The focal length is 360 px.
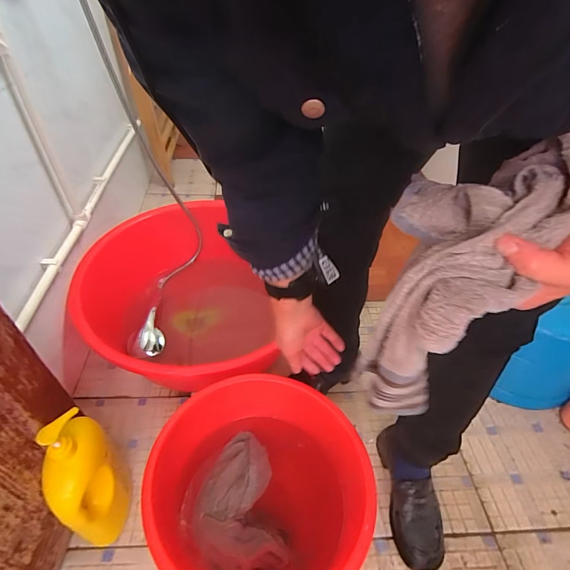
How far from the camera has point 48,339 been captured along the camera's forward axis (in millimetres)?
729

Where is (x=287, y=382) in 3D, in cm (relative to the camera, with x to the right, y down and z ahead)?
(0.1, 15.2, 56.7)

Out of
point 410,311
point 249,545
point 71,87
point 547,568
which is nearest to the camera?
point 410,311

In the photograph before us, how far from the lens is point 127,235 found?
101.3 cm

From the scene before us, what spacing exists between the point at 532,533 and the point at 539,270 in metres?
0.67

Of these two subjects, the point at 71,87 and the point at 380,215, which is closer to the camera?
the point at 380,215

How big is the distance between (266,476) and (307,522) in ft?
0.33

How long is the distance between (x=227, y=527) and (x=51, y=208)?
0.72 meters

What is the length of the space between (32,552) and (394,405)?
59.7cm

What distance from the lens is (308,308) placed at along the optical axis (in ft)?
1.76

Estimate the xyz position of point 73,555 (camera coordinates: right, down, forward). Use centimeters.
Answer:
(-37.4, 47.4, 60.8)

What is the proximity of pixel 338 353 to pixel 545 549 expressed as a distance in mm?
519

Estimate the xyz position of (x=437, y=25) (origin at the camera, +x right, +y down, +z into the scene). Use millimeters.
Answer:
(75, -129, 187)

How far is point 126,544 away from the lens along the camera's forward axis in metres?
0.63

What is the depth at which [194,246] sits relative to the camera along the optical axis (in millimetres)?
1143

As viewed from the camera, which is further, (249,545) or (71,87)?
(71,87)

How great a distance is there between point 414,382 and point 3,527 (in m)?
0.57

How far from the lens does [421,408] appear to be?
37.1 cm

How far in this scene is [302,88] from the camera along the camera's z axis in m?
0.23

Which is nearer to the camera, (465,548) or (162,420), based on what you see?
(465,548)

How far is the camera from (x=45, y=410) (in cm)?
53.4

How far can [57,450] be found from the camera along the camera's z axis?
1.617 feet

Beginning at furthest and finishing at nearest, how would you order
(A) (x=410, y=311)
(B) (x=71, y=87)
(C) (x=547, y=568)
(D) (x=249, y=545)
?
(B) (x=71, y=87), (C) (x=547, y=568), (D) (x=249, y=545), (A) (x=410, y=311)
